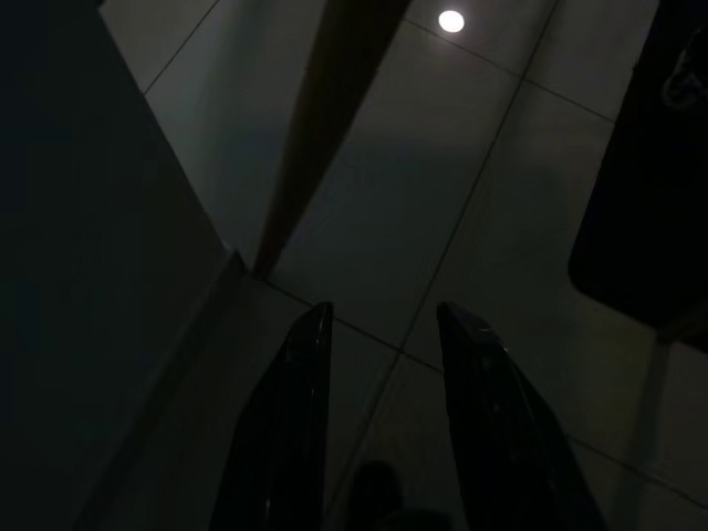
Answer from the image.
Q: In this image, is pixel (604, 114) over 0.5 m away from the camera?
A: yep
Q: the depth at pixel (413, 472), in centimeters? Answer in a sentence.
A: The camera is separated from pixel (413, 472) by 63.7 cm.
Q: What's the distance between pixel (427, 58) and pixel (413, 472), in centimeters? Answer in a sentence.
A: In the real scene, pixel (427, 58) and pixel (413, 472) are separated by 73.7 cm, point to point.
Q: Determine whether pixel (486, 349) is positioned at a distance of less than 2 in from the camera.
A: nope
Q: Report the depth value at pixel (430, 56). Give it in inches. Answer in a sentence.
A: Pixel (430, 56) sits 33.4 in from the camera.
